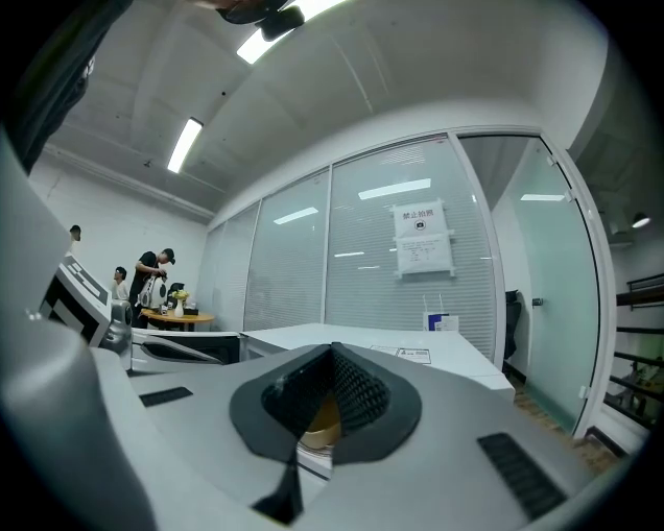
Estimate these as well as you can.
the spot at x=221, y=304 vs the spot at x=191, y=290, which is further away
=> the spot at x=191, y=290
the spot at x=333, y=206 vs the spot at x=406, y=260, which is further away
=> the spot at x=333, y=206
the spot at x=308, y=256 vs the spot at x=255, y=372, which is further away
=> the spot at x=308, y=256
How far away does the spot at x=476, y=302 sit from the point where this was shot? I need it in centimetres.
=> 65 cm
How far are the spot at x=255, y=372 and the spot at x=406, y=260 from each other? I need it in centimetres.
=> 96 cm
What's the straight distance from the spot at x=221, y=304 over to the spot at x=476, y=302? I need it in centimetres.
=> 270 cm
